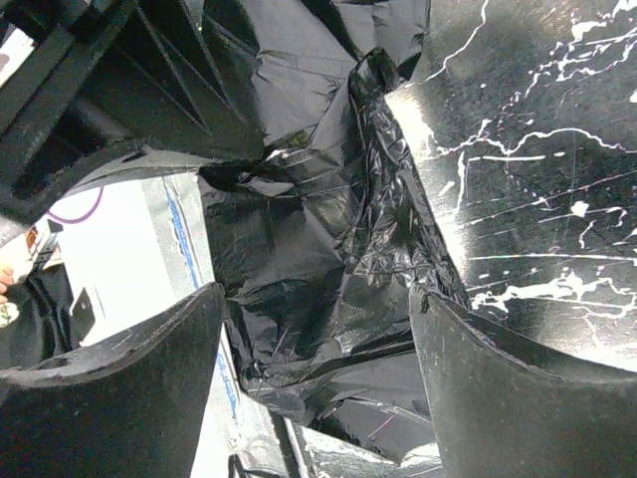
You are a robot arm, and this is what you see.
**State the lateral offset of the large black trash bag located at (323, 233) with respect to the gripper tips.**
0.3 cm right.

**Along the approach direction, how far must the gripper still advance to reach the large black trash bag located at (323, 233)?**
3.7 cm.

